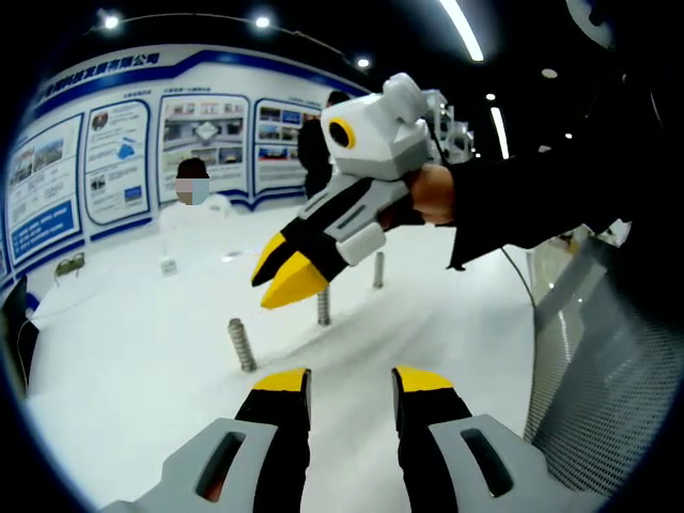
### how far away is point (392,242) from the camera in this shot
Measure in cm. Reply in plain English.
Relative to the camera, point (392,242) sits at a depth of 61.1 centimetres.

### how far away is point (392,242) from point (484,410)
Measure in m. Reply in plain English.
The Euclidean distance from point (484,410) to point (392,242) measures 0.507 metres.

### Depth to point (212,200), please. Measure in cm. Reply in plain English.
Relative to the camera, point (212,200) sits at a depth of 119.9 centimetres.

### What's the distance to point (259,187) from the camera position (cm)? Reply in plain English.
Measured from the camera, point (259,187) is 221.9 centimetres away.

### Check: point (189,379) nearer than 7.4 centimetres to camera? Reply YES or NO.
NO.

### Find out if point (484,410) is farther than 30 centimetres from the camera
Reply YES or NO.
NO.

